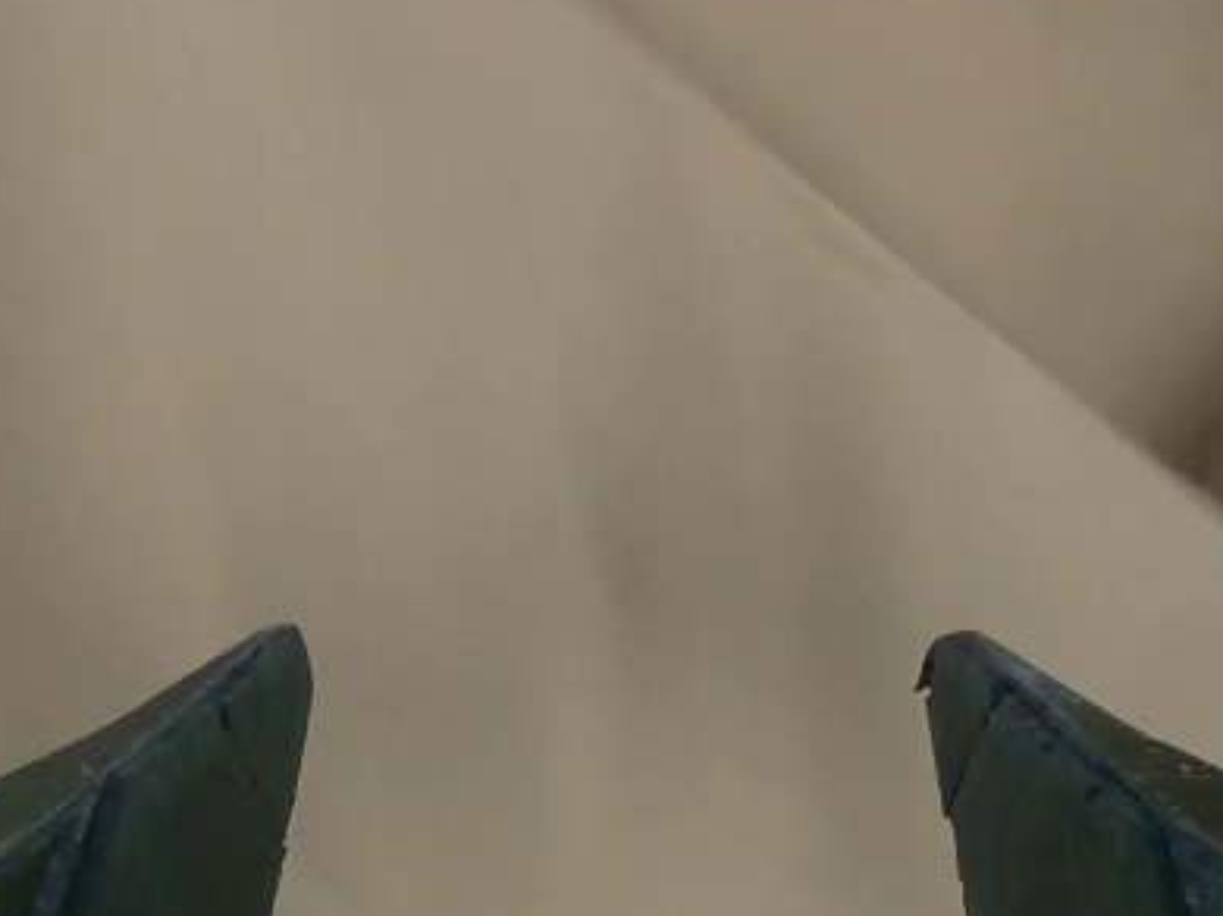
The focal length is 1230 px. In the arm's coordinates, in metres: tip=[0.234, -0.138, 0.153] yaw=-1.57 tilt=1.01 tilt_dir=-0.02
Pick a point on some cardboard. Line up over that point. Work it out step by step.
Cardboard: at (641, 879)
Spot straight below the gripper: (622, 670)
Offset right in the image: about 0.004 m
Offset up in the image: about -0.047 m
Image right, in the arm's axes = (cos(yaw), sin(yaw)) = (cos(-1.57), sin(-1.57)) = (0.001, -1.000)
Image up, in the arm's axes = (-sin(yaw), cos(yaw)) = (1.000, 0.001)
Move = offset right * image right + offset up * image up = 0.004 * (0.001, -1.000) + (-0.047) * (1.000, 0.001) = (-0.047, -0.004) m
New position = tip + move = (0.234, -0.138) + (-0.047, -0.004) = (0.187, -0.142) m
Length of the move = sqrt((-0.047)^2 + (-0.004)^2) = 0.047 m
Lined up before the move (within 0.02 m)? 0.047 >= 0.02, so no
